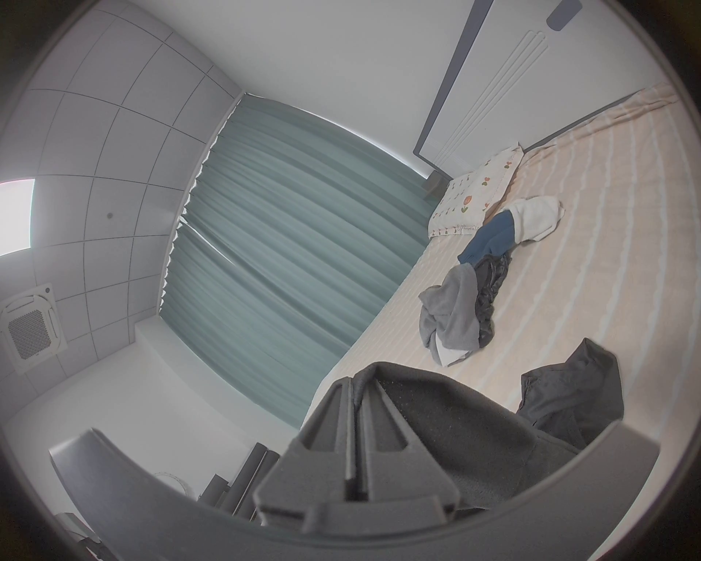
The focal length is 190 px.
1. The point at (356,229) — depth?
160.8 cm
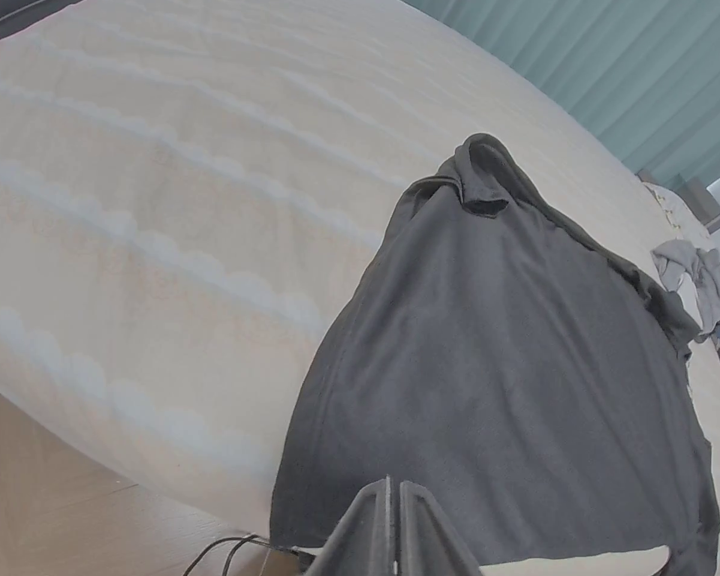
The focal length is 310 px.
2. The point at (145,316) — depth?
13.5 cm
